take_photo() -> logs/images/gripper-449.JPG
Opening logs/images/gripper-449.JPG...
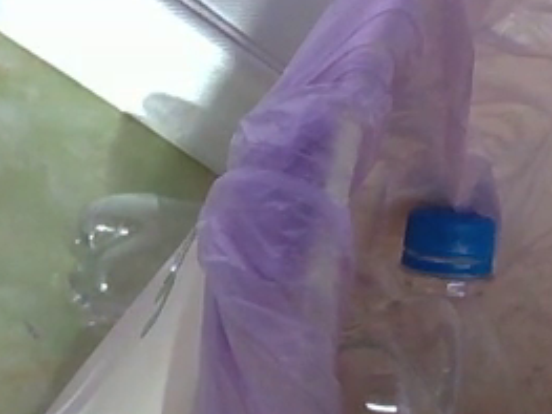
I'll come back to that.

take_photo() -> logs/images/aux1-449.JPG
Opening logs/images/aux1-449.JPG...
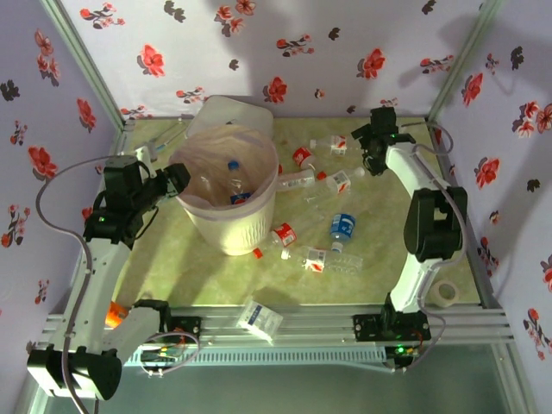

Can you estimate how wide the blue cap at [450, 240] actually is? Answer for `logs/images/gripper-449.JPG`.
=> Around 0.031 m.
